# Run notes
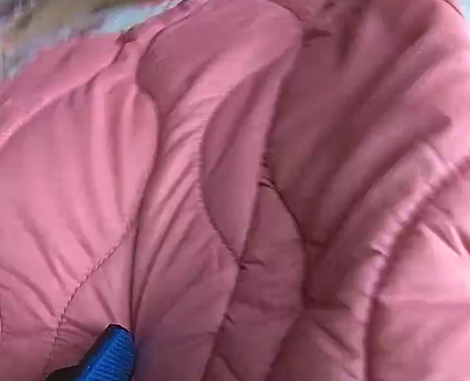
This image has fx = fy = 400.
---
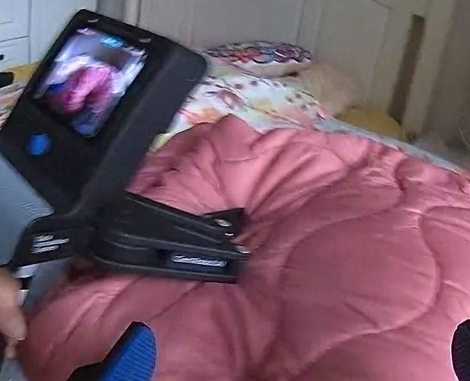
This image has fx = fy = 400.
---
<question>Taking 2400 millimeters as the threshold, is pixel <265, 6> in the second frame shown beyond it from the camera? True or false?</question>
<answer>False.</answer>
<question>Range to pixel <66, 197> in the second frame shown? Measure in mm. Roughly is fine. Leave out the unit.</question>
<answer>154</answer>
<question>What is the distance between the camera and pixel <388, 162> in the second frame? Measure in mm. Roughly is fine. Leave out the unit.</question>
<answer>291</answer>
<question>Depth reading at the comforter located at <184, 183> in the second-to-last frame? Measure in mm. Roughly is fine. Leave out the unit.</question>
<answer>127</answer>
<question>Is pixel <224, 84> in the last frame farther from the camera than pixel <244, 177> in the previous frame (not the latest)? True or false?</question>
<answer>True.</answer>
